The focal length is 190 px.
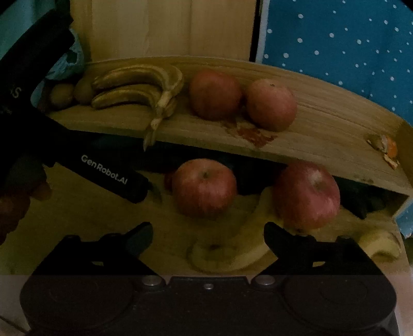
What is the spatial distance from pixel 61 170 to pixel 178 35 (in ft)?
0.928

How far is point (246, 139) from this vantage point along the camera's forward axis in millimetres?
209

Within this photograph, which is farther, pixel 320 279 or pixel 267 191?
pixel 267 191

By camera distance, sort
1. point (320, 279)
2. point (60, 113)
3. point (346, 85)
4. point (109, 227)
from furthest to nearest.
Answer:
point (60, 113)
point (346, 85)
point (109, 227)
point (320, 279)

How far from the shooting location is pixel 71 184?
0.232m

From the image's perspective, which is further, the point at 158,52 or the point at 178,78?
the point at 158,52

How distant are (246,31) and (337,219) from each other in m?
0.284

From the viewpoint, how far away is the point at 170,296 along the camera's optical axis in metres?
0.047

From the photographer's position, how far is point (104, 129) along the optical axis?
22.6cm

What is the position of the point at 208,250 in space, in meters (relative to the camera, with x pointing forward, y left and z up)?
(0.160, 0.000, -0.063)

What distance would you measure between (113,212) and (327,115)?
327 mm

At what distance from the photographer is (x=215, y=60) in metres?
0.234

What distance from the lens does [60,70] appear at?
0.722 feet

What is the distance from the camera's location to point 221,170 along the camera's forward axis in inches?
7.58

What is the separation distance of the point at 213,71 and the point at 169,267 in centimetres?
22.3

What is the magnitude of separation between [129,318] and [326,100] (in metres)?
0.312

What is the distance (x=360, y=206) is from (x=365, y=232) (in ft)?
0.187

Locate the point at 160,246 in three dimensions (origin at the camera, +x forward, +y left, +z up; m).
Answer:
(0.184, 0.049, -0.070)

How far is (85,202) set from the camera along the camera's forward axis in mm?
212

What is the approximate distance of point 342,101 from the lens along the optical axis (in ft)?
0.731

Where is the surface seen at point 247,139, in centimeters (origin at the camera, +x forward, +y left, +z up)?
(21.0, -4.3, 4.4)

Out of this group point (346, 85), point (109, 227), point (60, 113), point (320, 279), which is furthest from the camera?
point (60, 113)

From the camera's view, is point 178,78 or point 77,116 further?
point 77,116
